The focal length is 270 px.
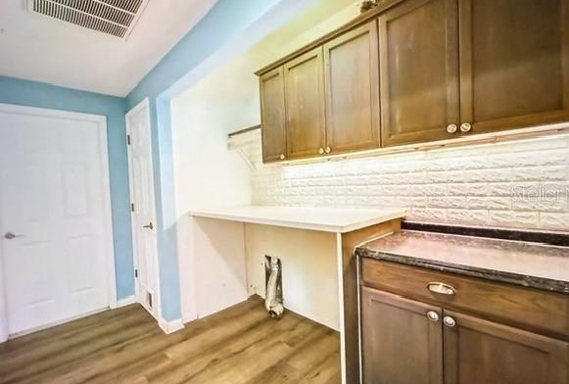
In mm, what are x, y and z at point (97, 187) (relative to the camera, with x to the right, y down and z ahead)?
(-1940, -46, 2844)

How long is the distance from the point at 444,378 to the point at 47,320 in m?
3.26

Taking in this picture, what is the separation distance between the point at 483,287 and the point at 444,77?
922 mm

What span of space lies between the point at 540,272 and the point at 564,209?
0.54 metres

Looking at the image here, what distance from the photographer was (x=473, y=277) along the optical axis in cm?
99

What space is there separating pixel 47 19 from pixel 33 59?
2.26ft

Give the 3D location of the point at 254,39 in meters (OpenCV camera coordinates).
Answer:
(-0.17, -0.84, 1.50)

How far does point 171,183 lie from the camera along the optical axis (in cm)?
241

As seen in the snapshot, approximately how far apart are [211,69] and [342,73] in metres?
0.88

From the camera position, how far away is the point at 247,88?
284 cm

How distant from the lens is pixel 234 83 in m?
2.73

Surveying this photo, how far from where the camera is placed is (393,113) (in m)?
1.44

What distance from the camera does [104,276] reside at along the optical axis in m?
2.88

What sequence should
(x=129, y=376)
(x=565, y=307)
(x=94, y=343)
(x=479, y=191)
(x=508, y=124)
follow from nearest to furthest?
(x=565, y=307), (x=508, y=124), (x=479, y=191), (x=129, y=376), (x=94, y=343)

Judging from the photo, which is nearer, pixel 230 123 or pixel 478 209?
pixel 478 209

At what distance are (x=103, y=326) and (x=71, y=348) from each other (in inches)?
13.0

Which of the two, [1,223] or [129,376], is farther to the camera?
[1,223]

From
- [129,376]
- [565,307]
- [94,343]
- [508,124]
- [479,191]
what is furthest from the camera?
[94,343]

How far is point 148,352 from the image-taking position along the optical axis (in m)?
2.07

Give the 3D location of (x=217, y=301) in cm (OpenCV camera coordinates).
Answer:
(-66, 109, 271)

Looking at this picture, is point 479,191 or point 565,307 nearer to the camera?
point 565,307

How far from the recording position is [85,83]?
2.57 metres

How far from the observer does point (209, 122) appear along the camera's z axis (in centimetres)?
267
